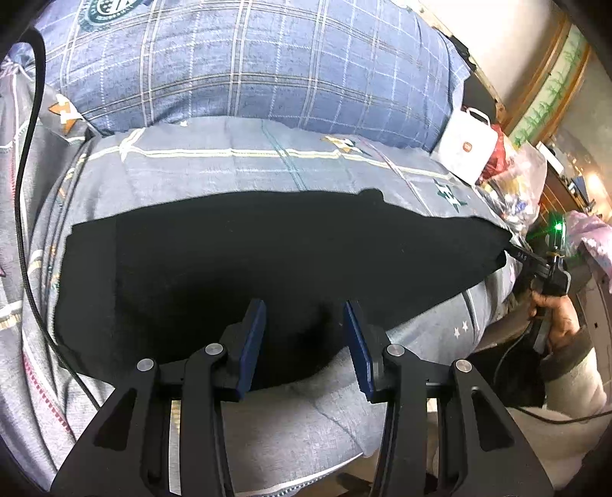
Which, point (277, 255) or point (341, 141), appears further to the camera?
point (341, 141)

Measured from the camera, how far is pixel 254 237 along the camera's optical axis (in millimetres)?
175

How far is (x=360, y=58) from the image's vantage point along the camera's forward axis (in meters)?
0.385

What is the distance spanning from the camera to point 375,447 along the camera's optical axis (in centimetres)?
13.9

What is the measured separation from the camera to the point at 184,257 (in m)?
0.147

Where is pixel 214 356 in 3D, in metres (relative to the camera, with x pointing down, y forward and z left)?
(0.037, 0.073, 0.031)

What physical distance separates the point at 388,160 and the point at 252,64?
323mm

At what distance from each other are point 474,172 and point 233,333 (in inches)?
32.56

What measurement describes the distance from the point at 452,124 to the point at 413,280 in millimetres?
708

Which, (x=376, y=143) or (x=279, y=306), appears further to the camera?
(x=376, y=143)

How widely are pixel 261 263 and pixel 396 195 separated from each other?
0.899 feet

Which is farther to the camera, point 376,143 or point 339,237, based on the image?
point 376,143

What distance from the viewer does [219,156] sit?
0.267m

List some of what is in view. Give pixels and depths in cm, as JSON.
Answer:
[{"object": "white bag", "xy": [465, 147], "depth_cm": 56.9}, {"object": "bed", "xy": [237, 180], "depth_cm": 24.7}, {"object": "black pants", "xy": [268, 268], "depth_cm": 16.5}, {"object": "blue plaid pillow", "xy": [249, 65], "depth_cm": 30.9}]

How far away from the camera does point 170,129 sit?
0.297m

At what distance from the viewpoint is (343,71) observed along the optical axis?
0.392 metres

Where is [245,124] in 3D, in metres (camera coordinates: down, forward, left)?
(-0.214, 0.349, 0.097)

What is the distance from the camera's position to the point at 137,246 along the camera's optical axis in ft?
0.449
